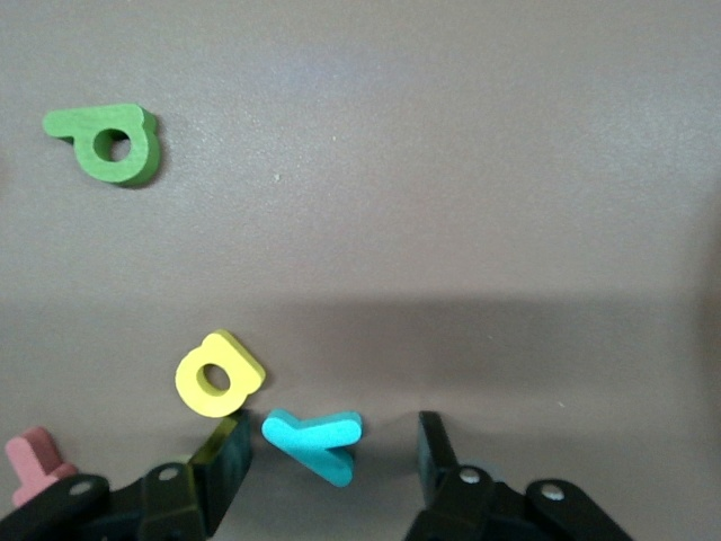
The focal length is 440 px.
**Question:** Estimate the camera's range to point column 316, row 90.
**Answer:** The camera is 14.3 cm from point column 316, row 90.

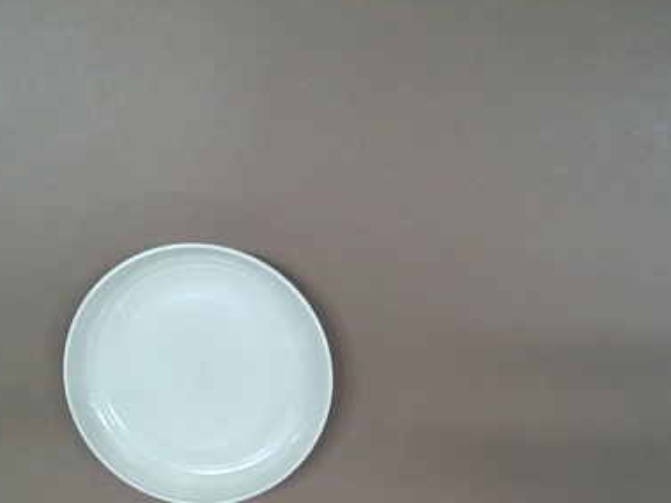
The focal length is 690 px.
**Question:** Estimate the camera's range to point column 537, row 443.
**Answer:** The camera is 51.8 cm from point column 537, row 443.

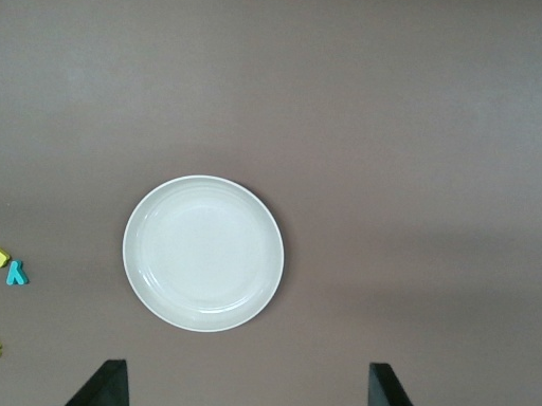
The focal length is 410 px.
**Question:** Estimate the camera's range to point column 4, row 385.
**Answer:** The camera is 57.1 cm from point column 4, row 385.

